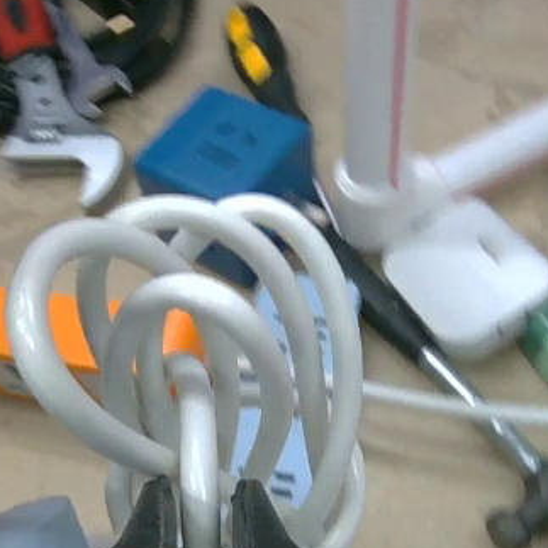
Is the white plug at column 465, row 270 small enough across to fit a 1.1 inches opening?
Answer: No
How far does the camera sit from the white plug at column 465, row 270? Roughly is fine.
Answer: Roughly 0.31 metres
